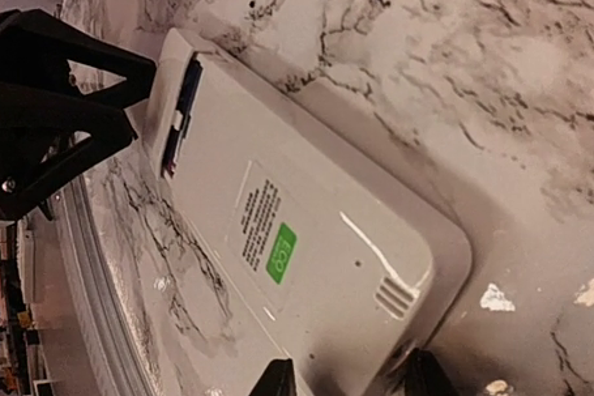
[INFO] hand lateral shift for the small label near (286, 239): left 15 millimetres
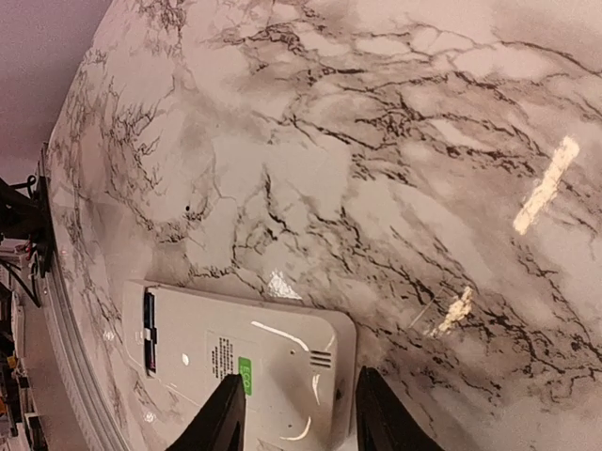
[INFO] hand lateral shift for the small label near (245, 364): left 20 millimetres
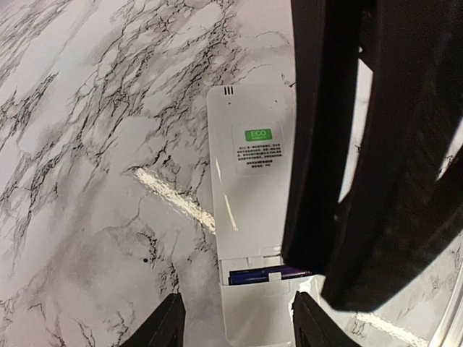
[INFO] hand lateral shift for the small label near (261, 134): right 13 millimetres
